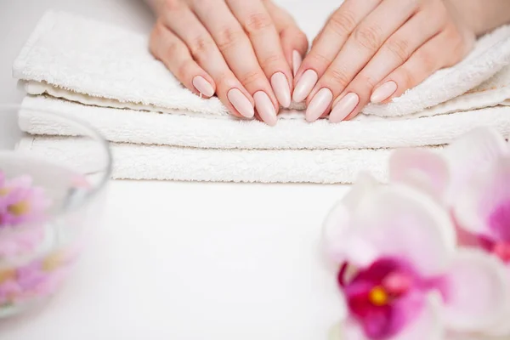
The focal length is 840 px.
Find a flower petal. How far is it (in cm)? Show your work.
Pixel: (407, 228)
Edge pixels: (361, 202), (452, 253)
Size in the image = √((452 − 361)² + (253 − 202)²) = 104 px
Physical size ≈ 3.7 cm
Depth = focal length × physical size / size in the image = 840 × 3.7 / 104 = 29.9 cm
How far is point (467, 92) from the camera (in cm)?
40.6
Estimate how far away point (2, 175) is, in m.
0.342
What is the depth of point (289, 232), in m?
0.362
